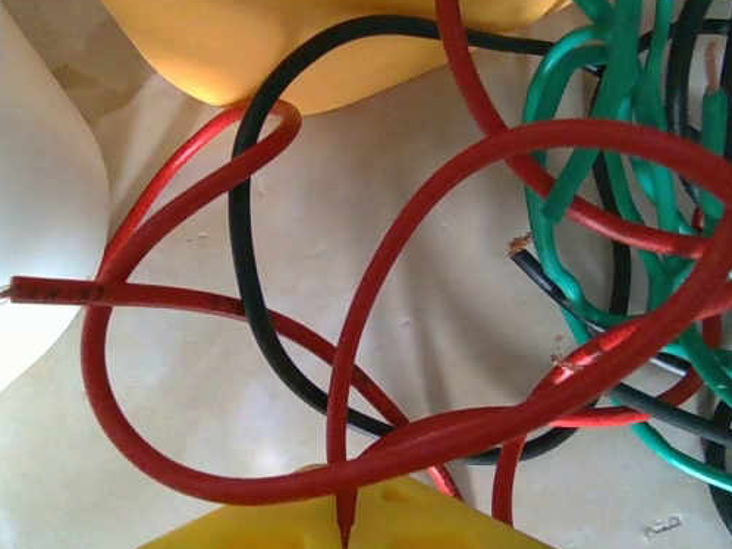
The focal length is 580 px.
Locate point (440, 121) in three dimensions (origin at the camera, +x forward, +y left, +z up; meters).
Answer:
(0.134, -0.017, 0.035)

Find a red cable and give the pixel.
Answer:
[338,404]

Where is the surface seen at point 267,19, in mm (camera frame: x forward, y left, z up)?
(103, 18, 45)

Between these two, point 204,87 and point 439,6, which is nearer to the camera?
point 439,6

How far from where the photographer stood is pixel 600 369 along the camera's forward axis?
5.9 cm

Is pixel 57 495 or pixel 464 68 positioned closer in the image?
pixel 464 68

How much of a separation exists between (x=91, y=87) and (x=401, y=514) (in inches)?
4.86

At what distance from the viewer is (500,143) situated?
0.224 ft

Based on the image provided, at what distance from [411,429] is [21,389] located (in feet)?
0.273

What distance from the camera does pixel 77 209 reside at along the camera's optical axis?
4.14 inches

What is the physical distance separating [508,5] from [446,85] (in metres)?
0.021

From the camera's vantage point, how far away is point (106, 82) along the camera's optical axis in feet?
0.457

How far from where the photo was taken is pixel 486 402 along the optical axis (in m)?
0.115

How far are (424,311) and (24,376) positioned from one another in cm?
8.6

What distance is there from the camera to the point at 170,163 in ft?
0.424

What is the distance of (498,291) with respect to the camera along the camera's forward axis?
0.122 meters

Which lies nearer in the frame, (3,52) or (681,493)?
(3,52)

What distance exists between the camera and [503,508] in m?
0.101
